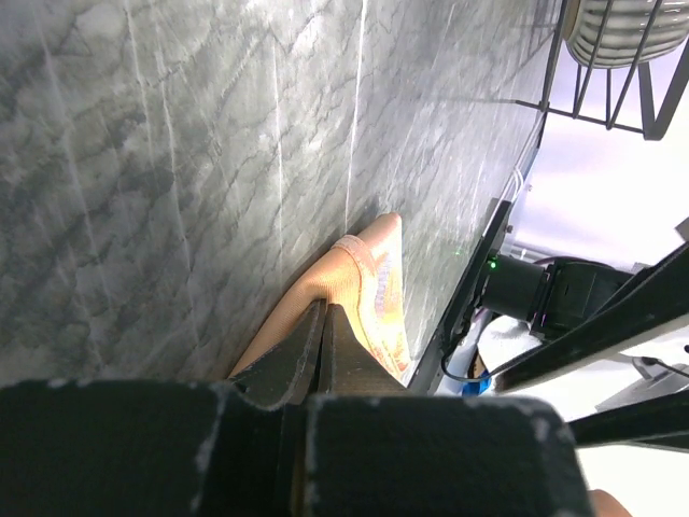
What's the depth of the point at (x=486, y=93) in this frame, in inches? Around 11.2 in.
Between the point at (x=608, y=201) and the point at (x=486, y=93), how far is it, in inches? Around 19.4 in.
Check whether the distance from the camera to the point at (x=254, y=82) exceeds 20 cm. No.
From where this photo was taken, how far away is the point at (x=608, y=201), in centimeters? Around 65.6 cm.
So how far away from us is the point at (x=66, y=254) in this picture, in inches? Around 2.8 in.
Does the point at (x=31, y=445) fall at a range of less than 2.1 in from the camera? Yes.
